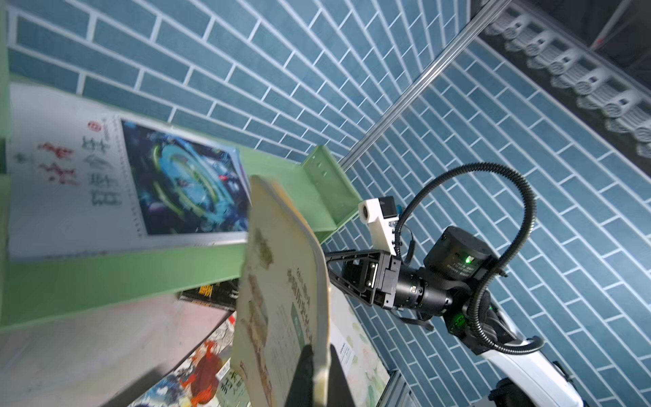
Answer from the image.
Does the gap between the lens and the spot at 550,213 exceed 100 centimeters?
no
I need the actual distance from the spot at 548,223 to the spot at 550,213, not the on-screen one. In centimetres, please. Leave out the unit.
2.6
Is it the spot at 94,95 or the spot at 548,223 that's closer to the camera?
spot at 94,95
